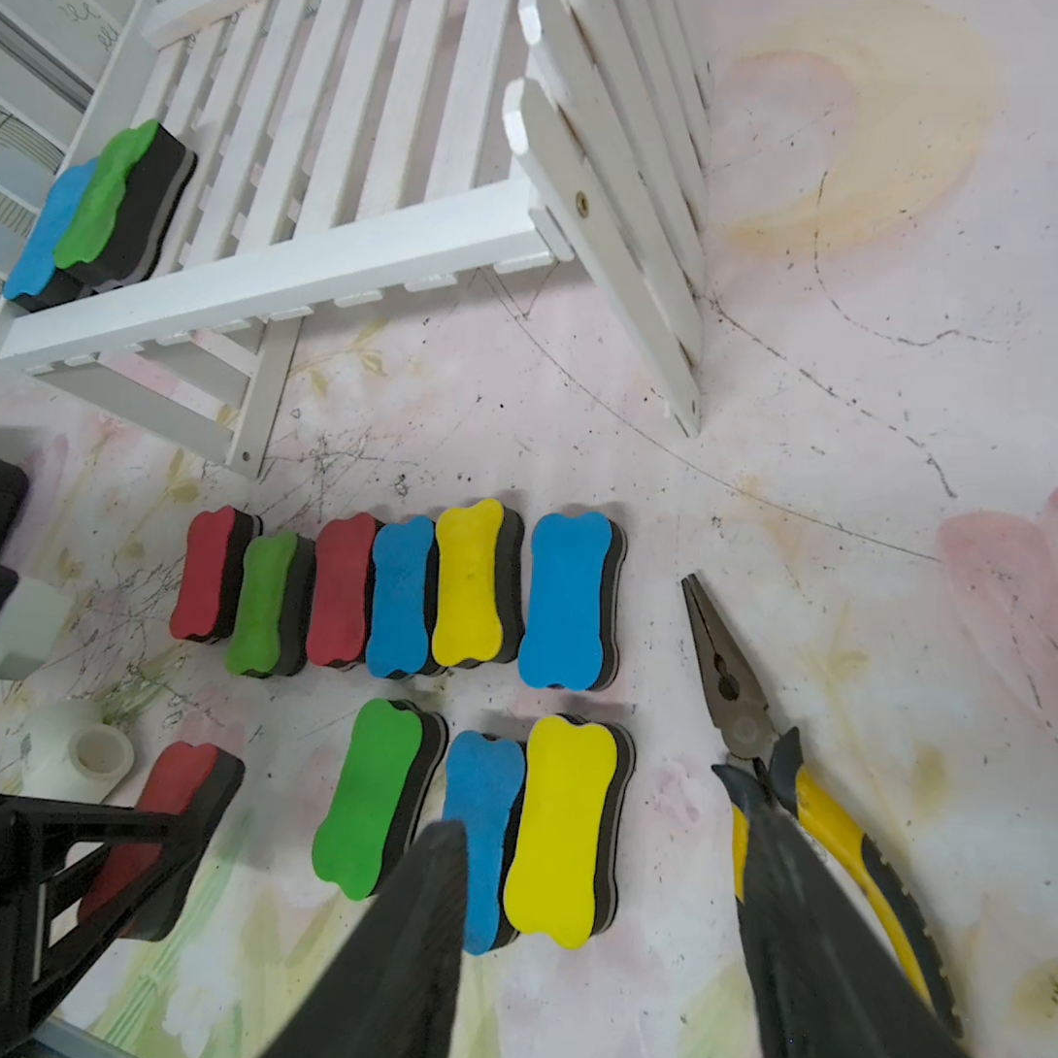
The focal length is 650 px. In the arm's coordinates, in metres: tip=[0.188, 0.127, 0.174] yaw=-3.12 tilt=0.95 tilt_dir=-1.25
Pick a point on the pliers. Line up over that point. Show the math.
Pliers: at (766, 777)
Going straight down, the gripper lands at: (778, 824)
Gap right in the image: about -0.001 m
Gap up in the image: about 0.014 m
Image right, in the arm's axes = (cos(yaw), sin(yaw)) = (cos(-3.12), sin(-3.12)) = (-1.000, -0.022)
Image up, in the arm's axes = (-sin(yaw), cos(yaw)) = (0.022, -1.000)
Move = gap right * image right + gap up * image up = -0.001 * (-1.000, -0.022) + 0.014 * (0.022, -1.000) = (0.001, -0.014) m
Goal = tip + move = (0.188, 0.127) + (0.001, -0.014) = (0.189, 0.113) m
Distance to move = sqrt(0.001^2 + (-0.014)^2) = 0.014 m
Lined up to begin with (within 0.02 m)? 0.014 < 0.02, so yes
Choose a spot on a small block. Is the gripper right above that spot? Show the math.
Small block: at (397, 742)
Going straight down, the gripper lands at: (778, 824)
Gap right in the image: about -0.158 m
Gap up in the image: about 0.027 m
Image right, in the arm's axes = (cos(yaw), sin(yaw)) = (cos(-3.12), sin(-3.12)) = (-1.000, -0.022)
Image up, in the arm's axes = (-sin(yaw), cos(yaw)) = (0.022, -1.000)
Move = gap right * image right + gap up * image up = -0.158 * (-1.000, -0.022) + 0.027 * (0.022, -1.000) = (0.159, -0.024) m
Goal = tip + move = (0.188, 0.127) + (0.159, -0.024) = (0.347, 0.103) m
Distance to move = sqrt(0.159^2 + (-0.024)^2) = 0.161 m
Lined up (within 0.02 m)? 0.161 >= 0.02, so no
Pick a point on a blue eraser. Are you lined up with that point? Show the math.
Blue eraser: at (481, 762)
Going straight down, the gripper lands at: (778, 824)
Gap right in the image: about -0.115 m
Gap up in the image: about 0.019 m
Image right, in the arm's axes = (cos(yaw), sin(yaw)) = (cos(-3.12), sin(-3.12)) = (-1.000, -0.022)
Image up, in the arm's axes = (-sin(yaw), cos(yaw)) = (0.022, -1.000)
Move = gap right * image right + gap up * image up = -0.115 * (-1.000, -0.022) + 0.019 * (0.022, -1.000) = (0.115, -0.016) m
Goal = tip + move = (0.188, 0.127) + (0.115, -0.016) = (0.303, 0.111) m
Distance to move = sqrt(0.115^2 + (-0.016)^2) = 0.116 m
Lined up (within 0.02 m)? 0.116 >= 0.02, so no
